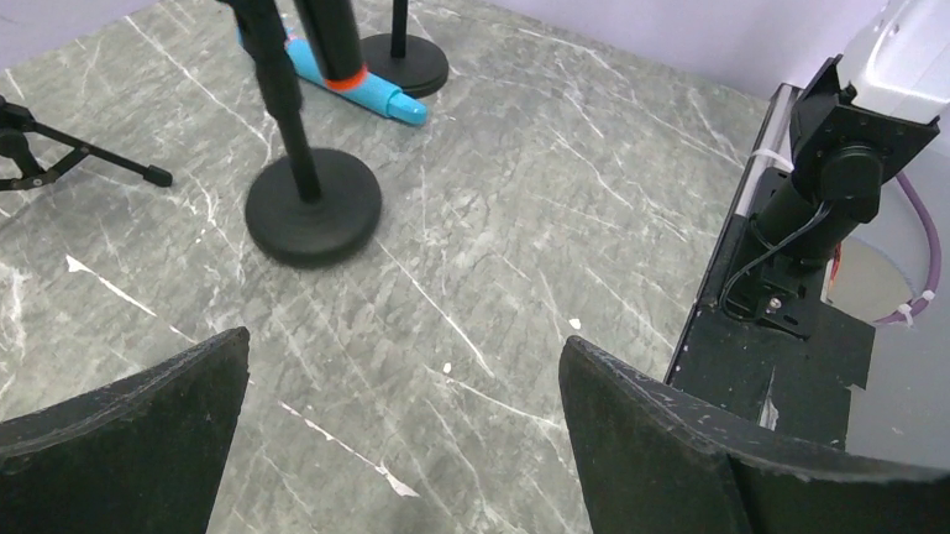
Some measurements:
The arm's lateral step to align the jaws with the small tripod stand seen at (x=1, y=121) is 0.31 m left.
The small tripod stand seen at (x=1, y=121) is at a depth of 0.39 m.
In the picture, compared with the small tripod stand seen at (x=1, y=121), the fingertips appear lower.
